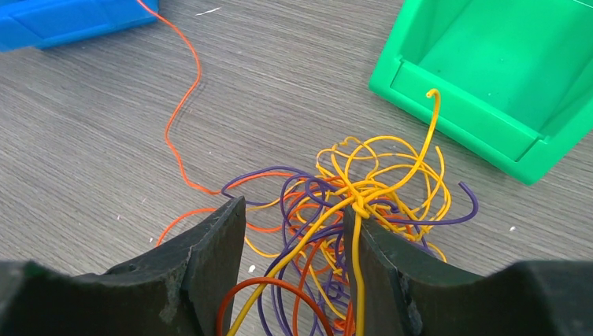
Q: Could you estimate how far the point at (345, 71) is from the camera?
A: Estimated at 27.8cm.
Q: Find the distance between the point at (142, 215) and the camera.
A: Maybe 26.0cm.
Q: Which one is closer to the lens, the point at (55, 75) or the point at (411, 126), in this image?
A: It's the point at (411, 126).
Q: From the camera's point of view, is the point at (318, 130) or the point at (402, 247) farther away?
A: The point at (318, 130) lies farther out.
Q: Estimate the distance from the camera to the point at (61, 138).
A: It's roughly 29.7cm from the lens.
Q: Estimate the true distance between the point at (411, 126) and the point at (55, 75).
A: approx 32.9cm
